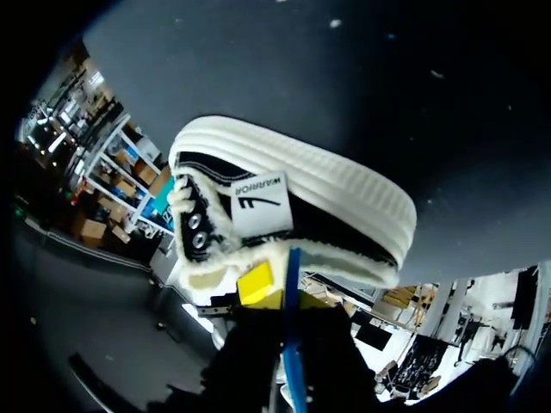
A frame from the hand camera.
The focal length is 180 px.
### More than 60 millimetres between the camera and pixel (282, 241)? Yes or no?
yes

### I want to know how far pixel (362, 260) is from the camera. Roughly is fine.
The distance from the camera to pixel (362, 260) comes out to 87 millimetres.

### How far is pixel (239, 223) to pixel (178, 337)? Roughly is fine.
Taking depth into account, pixel (239, 223) and pixel (178, 337) are 4274 millimetres apart.

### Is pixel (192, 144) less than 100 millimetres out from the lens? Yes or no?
no

